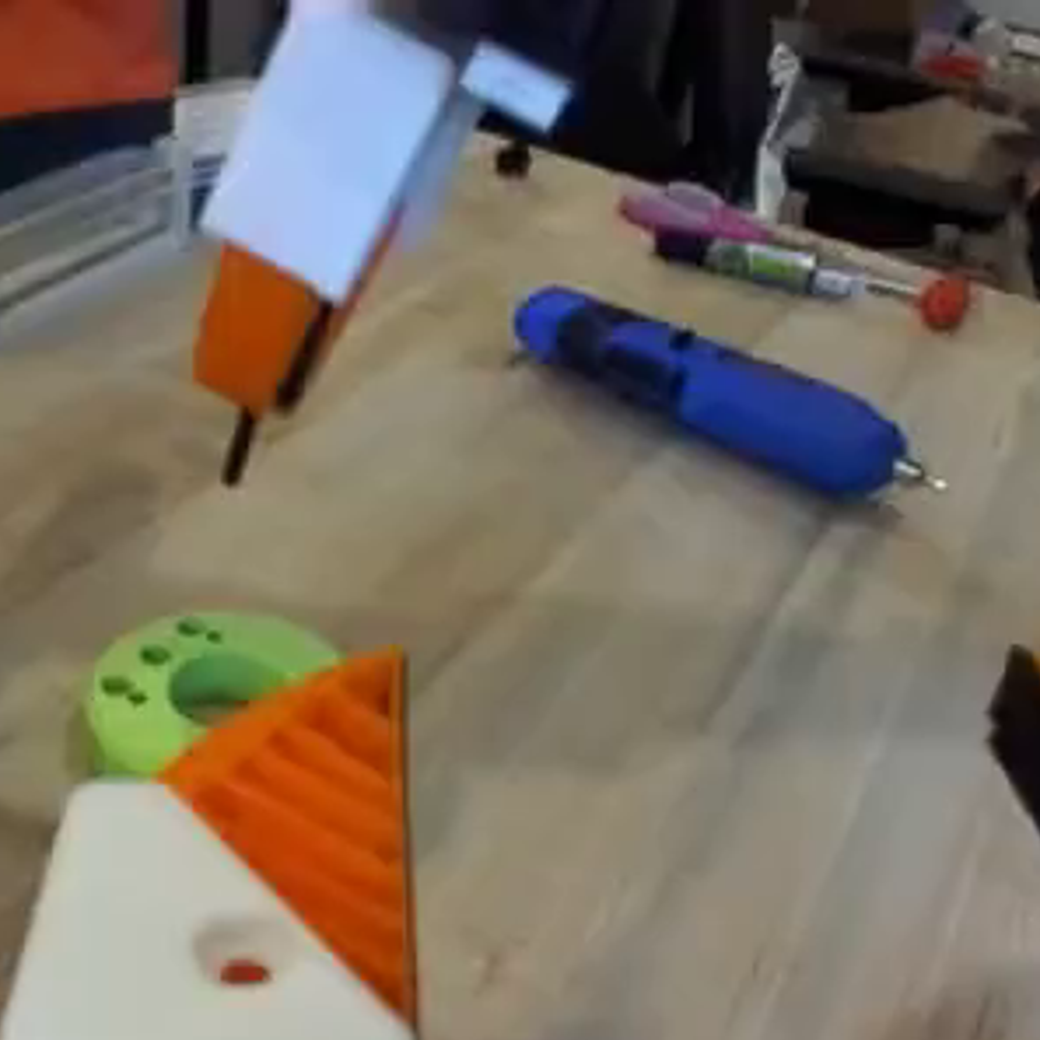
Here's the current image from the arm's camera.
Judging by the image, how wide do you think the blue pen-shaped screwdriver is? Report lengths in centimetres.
4.1 cm
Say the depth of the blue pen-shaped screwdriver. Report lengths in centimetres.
58.8 cm
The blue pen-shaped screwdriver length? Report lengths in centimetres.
22.1 cm
